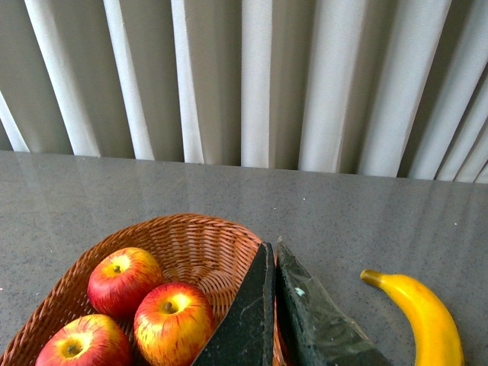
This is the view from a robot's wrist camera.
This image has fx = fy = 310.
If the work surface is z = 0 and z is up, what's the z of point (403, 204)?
Around 0.0 cm.
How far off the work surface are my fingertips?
Around 24.7 cm.
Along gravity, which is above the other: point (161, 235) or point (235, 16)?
Point (235, 16).
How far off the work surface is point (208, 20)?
Around 29.2 cm.
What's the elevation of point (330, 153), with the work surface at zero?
Around 5.1 cm.
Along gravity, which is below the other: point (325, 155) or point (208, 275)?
Point (208, 275).
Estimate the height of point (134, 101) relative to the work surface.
Around 14.5 cm.
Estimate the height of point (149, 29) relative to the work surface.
Around 27.5 cm.
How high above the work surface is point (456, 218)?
Around 0.0 cm.
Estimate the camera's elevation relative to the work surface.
Around 31.8 cm.
